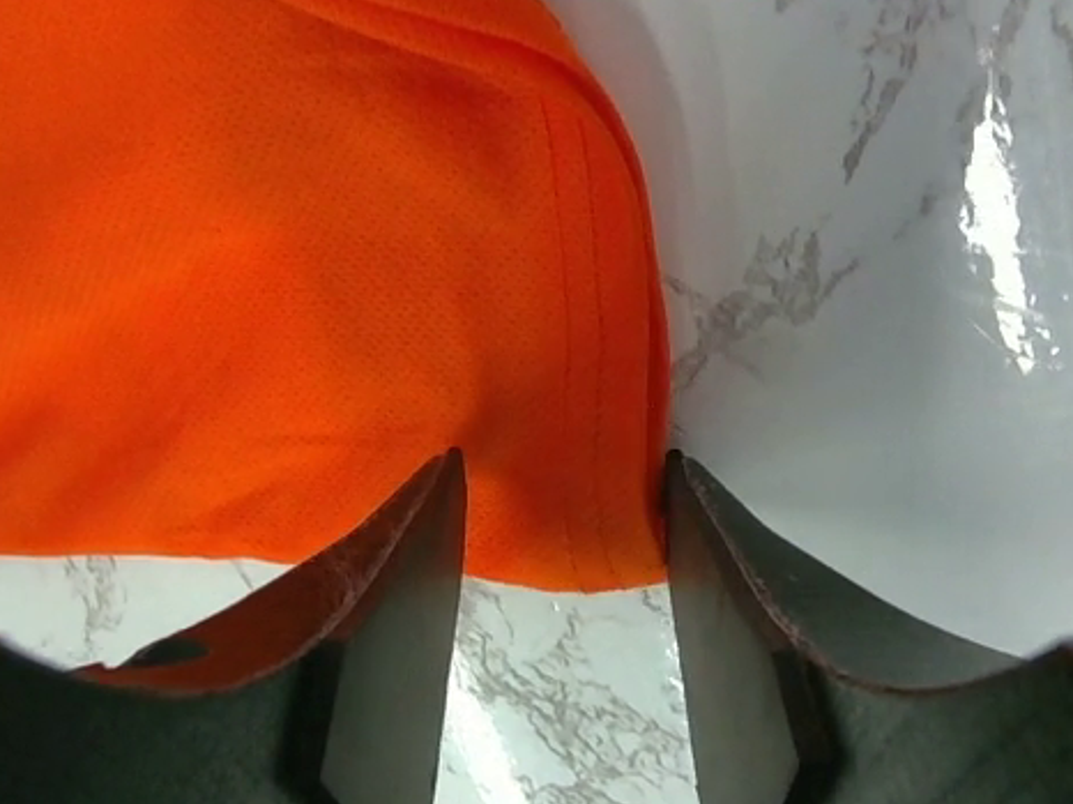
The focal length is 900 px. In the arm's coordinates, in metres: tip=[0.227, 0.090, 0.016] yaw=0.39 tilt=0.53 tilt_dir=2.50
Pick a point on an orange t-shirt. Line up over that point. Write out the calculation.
Orange t-shirt: pixel (242, 196)
Where the gripper would land: (564, 476)
Error right in the picture ≈ -0.053 m
Error up in the picture ≈ 0.044 m
Picture right, in the arm's axes = (cos(yaw), sin(yaw)) = (cos(0.39), sin(0.39)) = (0.925, 0.380)
Picture up, in the arm's axes = (-sin(yaw), cos(yaw)) = (-0.380, 0.925)
Move = error right * picture right + error up * picture up = -0.053 * (0.925, 0.380) + 0.044 * (-0.380, 0.925) = (-0.066, 0.021) m
Target = tip + move = (0.227, 0.090) + (-0.066, 0.021) = (0.161, 0.111) m
Distance to move = sqrt((-0.066)^2 + 0.021^2) = 0.069 m
Lined up to begin with (within 0.02 m)? 0.069 >= 0.02, so no
